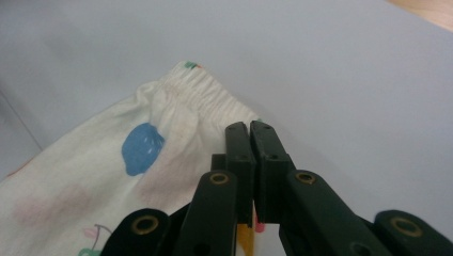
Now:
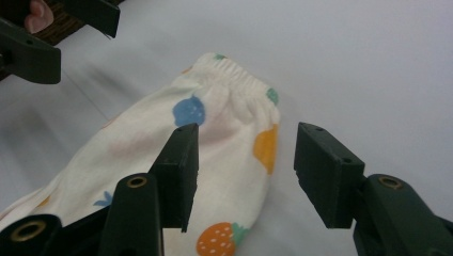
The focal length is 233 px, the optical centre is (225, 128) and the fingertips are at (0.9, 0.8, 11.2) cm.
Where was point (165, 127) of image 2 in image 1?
[110, 177]
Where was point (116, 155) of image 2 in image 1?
[27, 221]
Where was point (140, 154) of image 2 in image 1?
[67, 219]
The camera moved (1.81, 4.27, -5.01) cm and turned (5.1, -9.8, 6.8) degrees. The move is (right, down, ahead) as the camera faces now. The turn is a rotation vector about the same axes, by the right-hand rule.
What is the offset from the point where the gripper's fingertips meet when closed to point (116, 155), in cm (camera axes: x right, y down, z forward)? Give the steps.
Match in image 1: (27, 221)
Lens distortion: small
With the camera's turn undone = (27, 221) rotated by (-5.1, 9.8, -6.8) degrees = (93, 253)
Parallax in y = 253 - 155 = 98 px
Pixels from centre = 253 - 128 = 125 px
Depth = (focal length × move down - pixels from centre × move ahead) / parallax = (233 × 4.27 - 125 × (-5.01)) / 98 = (994.91 - (-626.25)) / 98 = 1621.16 / 98 = 16.5 cm
Right of the camera = (x - centre x) × depth / focal length = (116 - 225) × 16.5 / 233 = -7.7 cm
Down from the camera = (y - centre y) × depth / focal length = (155 - 128) × 16.5 / 233 = 1.9 cm
Offset = (right, down, depth) - fingertips = (-7.7, 1.9, 16.5) - (0.9, 0.8, 11.2) = (-8.6, 1.1, 5.3) cm
Between the fingers? no
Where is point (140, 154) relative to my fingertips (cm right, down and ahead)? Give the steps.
Match in image 1: (67, 219)
Lens distortion: small
With the camera's turn undone = (67, 219) rotated by (-5.1, 9.8, -6.8) degrees = (127, 249)
Parallax in y = 249 - 154 = 95 px
Pixels from centre = 249 - 128 = 121 px
Depth = (focal length × move down - pixels from centre × move ahead) / parallax = (233 × 4.27 - 121 × (-5.01)) / 95 = (994.91 - (-606.21)) / 95 = 1601.12 / 95 = 16.9 cm
Right of the camera = (x - centre x) × depth / focal length = (140 - 225) × 16.9 / 233 = -6.2 cm
Down from the camera = (y - centre y) × depth / focal length = (154 - 128) × 16.9 / 233 = 1.9 cm
Offset = (right, down, depth) - fingertips = (-6.2, 1.9, 16.9) - (0.9, 0.8, 11.2) = (-7.1, 1.1, 5.7) cm
Between the fingers? no
